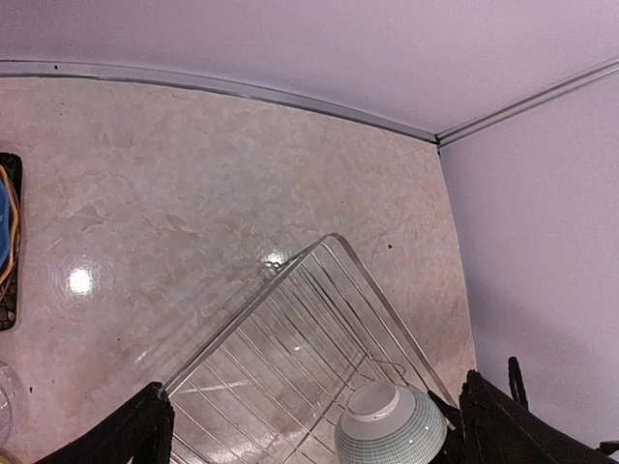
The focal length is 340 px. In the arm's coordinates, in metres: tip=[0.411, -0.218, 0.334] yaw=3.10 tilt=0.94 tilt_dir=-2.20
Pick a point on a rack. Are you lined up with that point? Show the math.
Rack: at (280, 339)
Where the gripper would land if it went straight down: (142, 343)
Offset right in the picture ≈ 0.188 m
Offset up in the picture ≈ 0.007 m
Picture right, in the arm's axes = (cos(yaw), sin(yaw)) = (cos(3.10), sin(3.10)) = (-0.999, 0.042)
Picture up, in the arm's axes = (-sin(yaw), cos(yaw)) = (-0.042, -0.999)
Move = offset right × picture right + offset up × picture up = 0.188 × (-0.999, 0.042) + 0.007 × (-0.042, -0.999) = (-0.188, 0.001) m
Goal = tip + move = (0.411, -0.218) + (-0.188, 0.001) = (0.223, -0.217) m
Distance to move = √((-0.188)² + 0.001²) = 0.188 m
Lined up (within 0.02 m)? 0.188 ≥ 0.02, so no
